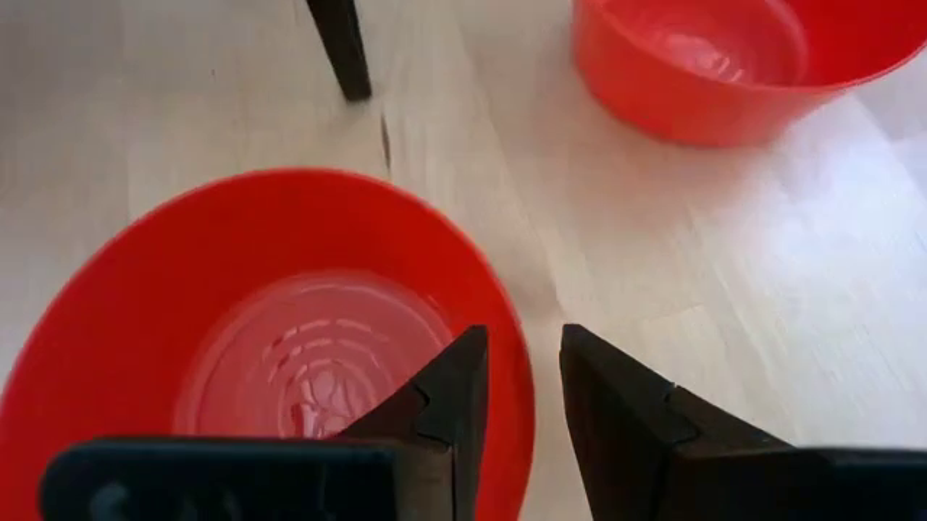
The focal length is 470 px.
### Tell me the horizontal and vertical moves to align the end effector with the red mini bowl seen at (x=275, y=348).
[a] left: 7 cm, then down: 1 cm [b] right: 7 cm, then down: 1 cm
[a] left: 7 cm, then down: 1 cm

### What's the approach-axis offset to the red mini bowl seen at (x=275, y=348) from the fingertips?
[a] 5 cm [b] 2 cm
[b] 2 cm

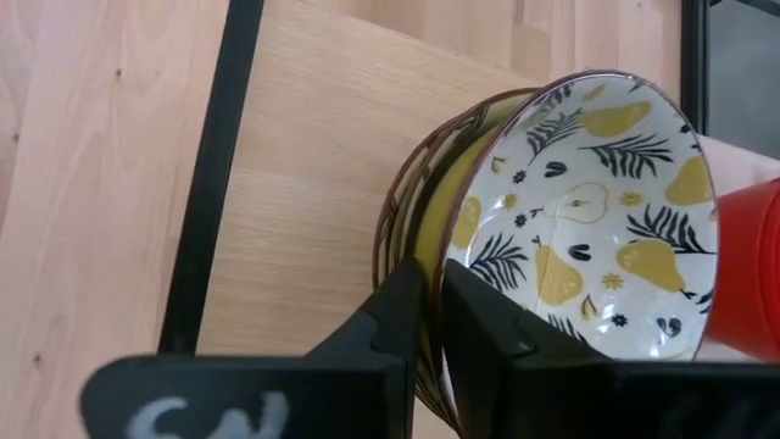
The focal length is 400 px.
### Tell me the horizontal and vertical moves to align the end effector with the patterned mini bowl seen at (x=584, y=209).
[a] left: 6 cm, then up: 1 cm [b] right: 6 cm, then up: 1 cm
[b] right: 6 cm, then up: 1 cm

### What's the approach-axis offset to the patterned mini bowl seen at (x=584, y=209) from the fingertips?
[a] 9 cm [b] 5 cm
[b] 5 cm

